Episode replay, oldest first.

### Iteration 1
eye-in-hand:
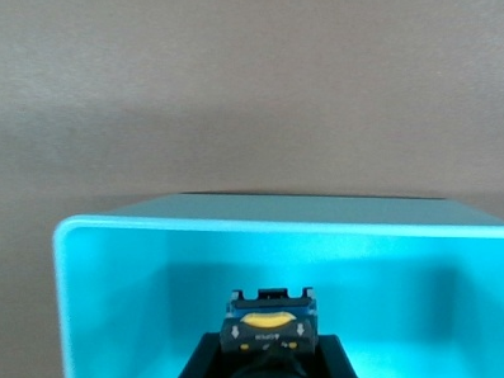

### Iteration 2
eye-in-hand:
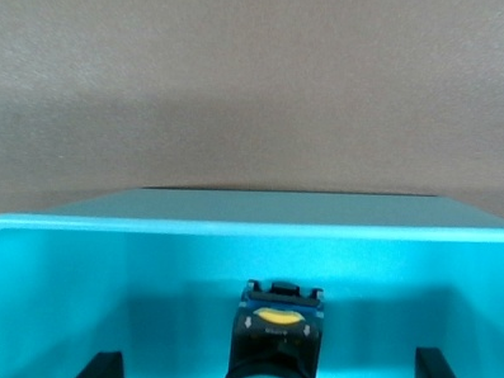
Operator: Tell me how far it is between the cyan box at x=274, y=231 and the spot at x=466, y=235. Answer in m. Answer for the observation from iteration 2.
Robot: Around 0.045 m.
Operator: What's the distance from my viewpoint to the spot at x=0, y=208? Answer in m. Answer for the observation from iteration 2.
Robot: Around 0.200 m.
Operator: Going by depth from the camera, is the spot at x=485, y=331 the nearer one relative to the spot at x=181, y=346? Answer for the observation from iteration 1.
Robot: Yes.
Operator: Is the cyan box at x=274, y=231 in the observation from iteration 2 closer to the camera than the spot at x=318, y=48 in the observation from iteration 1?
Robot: Yes.
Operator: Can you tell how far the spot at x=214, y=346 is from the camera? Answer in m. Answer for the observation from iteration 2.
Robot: Around 0.200 m.
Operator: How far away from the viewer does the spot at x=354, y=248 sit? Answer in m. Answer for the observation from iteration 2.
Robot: Around 0.185 m.
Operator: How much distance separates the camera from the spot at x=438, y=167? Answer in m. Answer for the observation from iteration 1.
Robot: Around 0.196 m.
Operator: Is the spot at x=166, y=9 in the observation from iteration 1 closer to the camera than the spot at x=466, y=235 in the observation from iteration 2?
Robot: No.
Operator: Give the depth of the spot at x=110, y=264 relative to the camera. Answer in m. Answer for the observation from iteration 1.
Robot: Around 0.175 m.
